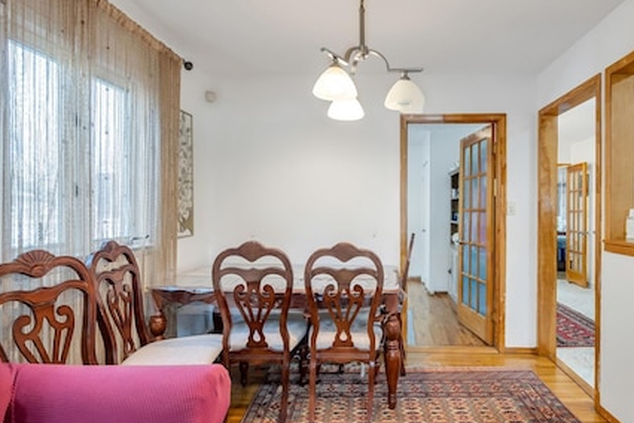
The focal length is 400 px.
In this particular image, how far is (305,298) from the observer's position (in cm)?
243

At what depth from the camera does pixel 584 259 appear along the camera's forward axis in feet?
18.6

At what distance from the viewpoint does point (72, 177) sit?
79.9 inches

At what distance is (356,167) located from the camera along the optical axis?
3473mm

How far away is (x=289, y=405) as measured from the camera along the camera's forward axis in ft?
8.21

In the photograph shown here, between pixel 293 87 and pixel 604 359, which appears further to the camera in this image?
pixel 293 87

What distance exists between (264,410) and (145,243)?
126 centimetres

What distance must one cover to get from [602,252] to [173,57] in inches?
121

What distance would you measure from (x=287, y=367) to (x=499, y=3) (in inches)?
92.9

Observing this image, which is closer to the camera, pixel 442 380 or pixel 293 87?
pixel 442 380

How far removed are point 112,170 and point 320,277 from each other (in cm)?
137

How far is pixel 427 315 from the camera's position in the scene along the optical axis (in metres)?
4.48

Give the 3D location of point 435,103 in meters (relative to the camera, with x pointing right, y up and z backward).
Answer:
(1.03, 0.92, -3.34)

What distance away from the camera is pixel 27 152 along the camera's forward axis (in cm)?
182

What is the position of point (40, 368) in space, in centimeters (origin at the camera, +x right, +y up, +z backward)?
(-82, -48, -136)

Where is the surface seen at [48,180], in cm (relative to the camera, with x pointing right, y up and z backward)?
(-112, 13, -191)

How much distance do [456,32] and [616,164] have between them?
1.28 m

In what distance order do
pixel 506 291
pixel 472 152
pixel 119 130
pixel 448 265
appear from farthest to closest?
pixel 448 265
pixel 472 152
pixel 506 291
pixel 119 130

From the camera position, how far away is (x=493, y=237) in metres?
3.36

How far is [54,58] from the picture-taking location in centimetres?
194

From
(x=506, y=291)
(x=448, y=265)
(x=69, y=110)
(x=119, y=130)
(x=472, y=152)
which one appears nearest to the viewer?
(x=69, y=110)

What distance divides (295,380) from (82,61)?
225 cm
